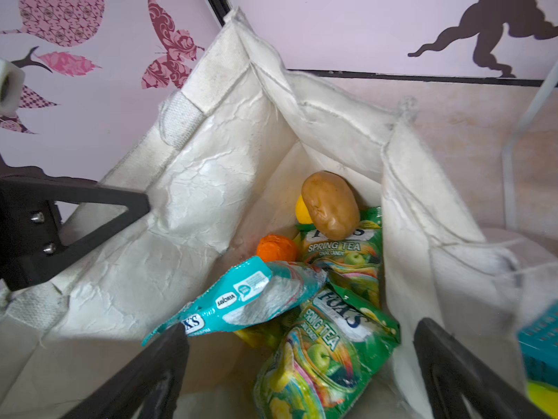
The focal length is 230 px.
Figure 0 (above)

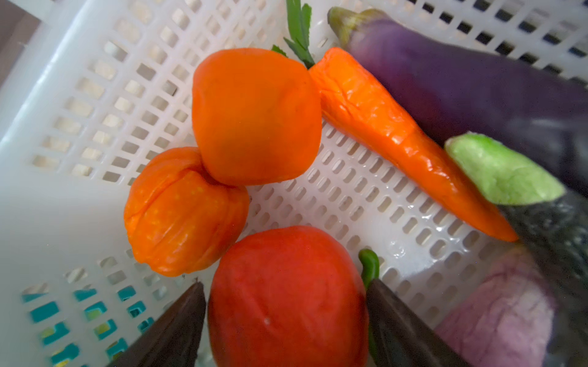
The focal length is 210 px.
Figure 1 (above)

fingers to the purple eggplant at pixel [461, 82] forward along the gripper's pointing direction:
1.6in
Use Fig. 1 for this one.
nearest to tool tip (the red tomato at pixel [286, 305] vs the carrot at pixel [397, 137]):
The red tomato
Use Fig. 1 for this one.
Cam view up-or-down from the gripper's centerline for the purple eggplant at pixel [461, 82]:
Up
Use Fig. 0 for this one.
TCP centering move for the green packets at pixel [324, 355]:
Right 0.8in / down 4.1in
